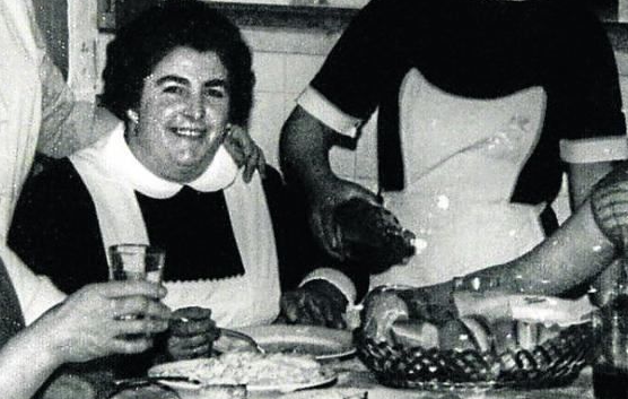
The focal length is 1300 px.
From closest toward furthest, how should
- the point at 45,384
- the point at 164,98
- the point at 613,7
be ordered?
the point at 45,384 < the point at 164,98 < the point at 613,7

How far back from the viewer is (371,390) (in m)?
1.59

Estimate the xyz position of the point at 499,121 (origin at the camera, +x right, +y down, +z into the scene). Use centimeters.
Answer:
(35, -15, 245)

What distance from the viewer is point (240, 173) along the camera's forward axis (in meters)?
2.24

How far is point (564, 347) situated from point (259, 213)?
82cm

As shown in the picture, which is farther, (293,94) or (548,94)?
(293,94)

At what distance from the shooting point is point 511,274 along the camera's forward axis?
2084mm

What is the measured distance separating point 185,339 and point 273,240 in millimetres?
595

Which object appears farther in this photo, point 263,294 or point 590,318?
point 263,294

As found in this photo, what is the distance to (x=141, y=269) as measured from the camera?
4.98ft

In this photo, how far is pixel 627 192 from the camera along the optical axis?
80.5 inches

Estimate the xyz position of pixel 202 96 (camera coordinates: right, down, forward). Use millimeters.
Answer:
(-176, -163, 2070)

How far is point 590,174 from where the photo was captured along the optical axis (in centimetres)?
240

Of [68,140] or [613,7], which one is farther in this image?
[613,7]

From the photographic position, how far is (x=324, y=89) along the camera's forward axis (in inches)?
99.2

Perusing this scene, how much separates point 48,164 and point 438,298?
2.61 feet

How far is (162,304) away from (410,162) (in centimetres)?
110

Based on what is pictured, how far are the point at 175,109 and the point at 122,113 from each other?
0.15 m

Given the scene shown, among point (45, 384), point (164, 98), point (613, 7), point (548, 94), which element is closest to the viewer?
point (45, 384)

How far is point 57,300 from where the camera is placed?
181cm

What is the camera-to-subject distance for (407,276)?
2.46 metres

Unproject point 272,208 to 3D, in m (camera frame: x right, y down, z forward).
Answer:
(-0.07, 0.02, 2.34)

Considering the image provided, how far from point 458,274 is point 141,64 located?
2.44 ft
